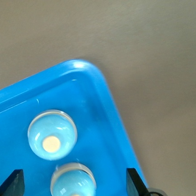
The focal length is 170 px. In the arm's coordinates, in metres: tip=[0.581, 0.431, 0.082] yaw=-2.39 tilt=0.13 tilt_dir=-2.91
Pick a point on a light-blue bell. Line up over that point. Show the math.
Light-blue bell: at (74, 188)
Going straight down, the gripper lands at: (72, 150)
Offset right in the image ≈ 0.000 m
Offset up in the image ≈ -0.052 m
Image right, in the arm's axes = (cos(yaw), sin(yaw)) = (cos(-2.39), sin(-2.39)) = (-0.731, -0.683)
Image up, in the arm's axes = (-sin(yaw), cos(yaw)) = (0.683, -0.731)
Move = offset right · image right + offset up · image up = 0.000 · (-0.731, -0.683) + (-0.052) · (0.683, -0.731) = (-0.036, 0.038) m
Target = tip + move = (0.581, 0.431) + (-0.036, 0.038) = (0.545, 0.469) m
Length of the move = √((-0.036)² + 0.038²) = 0.052 m
Lined up to begin with (within 0.02 m)? 0.052 ≥ 0.02, so no
